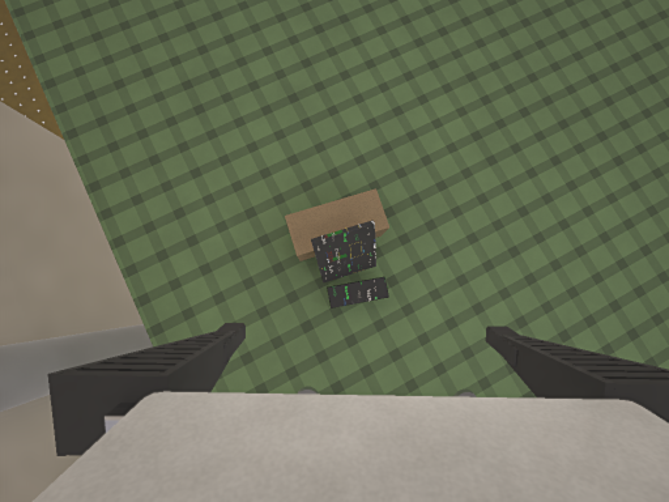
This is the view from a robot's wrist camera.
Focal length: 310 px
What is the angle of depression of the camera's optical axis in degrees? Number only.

81

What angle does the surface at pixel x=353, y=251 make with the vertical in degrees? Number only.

31

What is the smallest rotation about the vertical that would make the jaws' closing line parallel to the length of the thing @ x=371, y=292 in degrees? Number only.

11

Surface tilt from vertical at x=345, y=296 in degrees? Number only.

90

